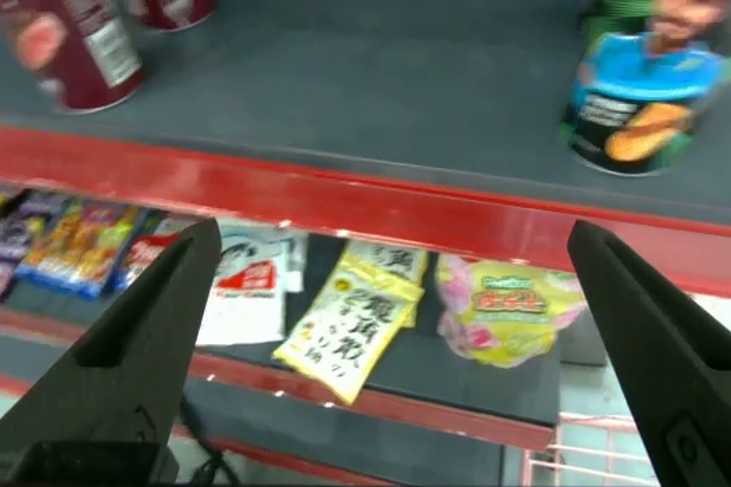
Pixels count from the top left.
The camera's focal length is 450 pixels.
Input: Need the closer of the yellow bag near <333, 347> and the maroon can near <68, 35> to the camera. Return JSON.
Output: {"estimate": "maroon can"}
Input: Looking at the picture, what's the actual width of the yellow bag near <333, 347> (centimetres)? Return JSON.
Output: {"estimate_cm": 12.7}
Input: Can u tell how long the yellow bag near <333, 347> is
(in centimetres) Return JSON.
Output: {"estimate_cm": 18.8}
